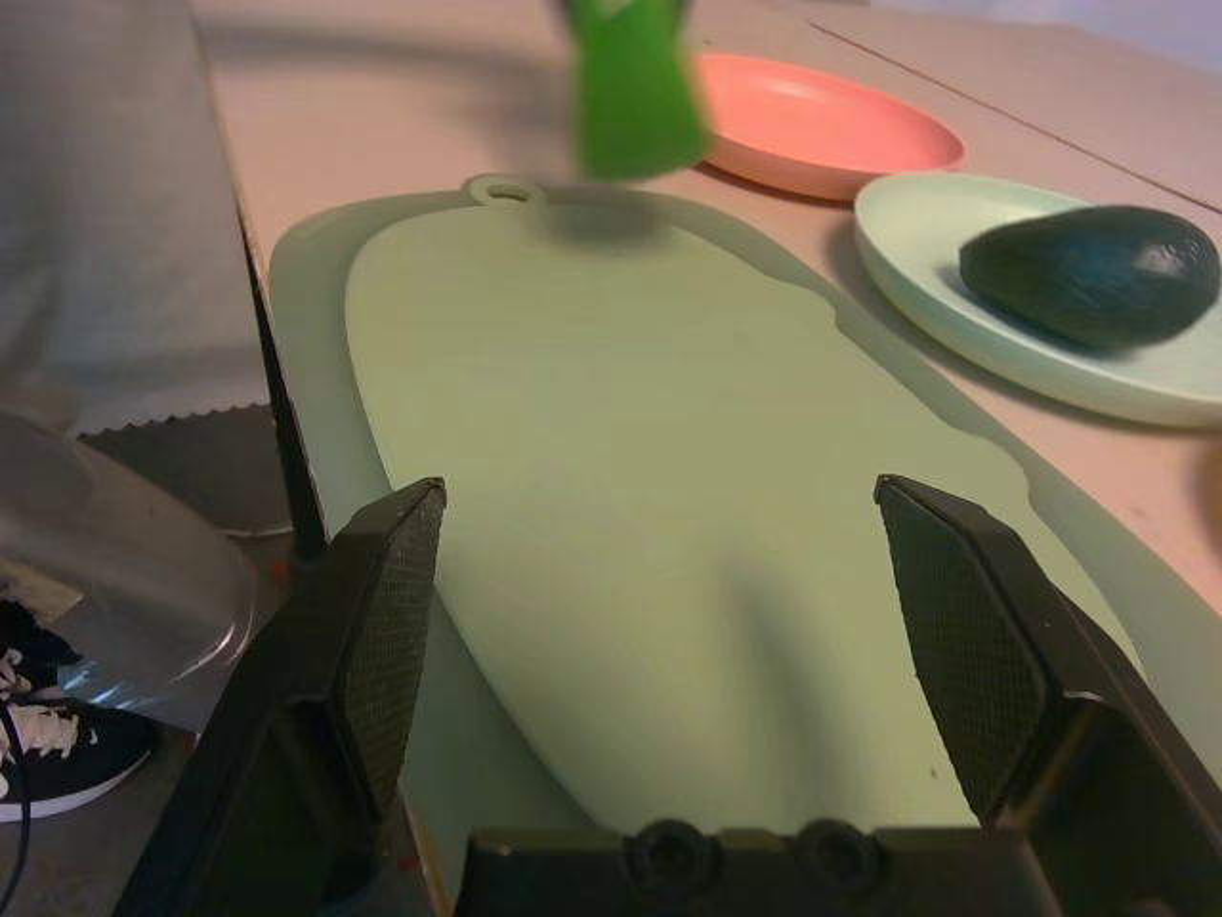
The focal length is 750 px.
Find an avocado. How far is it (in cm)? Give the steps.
Location: (1110, 277)
Opposite edges: (1091, 209), (1091, 348)
Span in the image = 348 − 209 = 139 px
True span ≈ 5.0 cm
Distance from the camera = focal length × true span / span in the image = 750 × 5.0 / 139 = 27.0 cm
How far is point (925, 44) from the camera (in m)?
0.674
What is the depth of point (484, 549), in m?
0.175
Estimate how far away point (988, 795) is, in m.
0.088
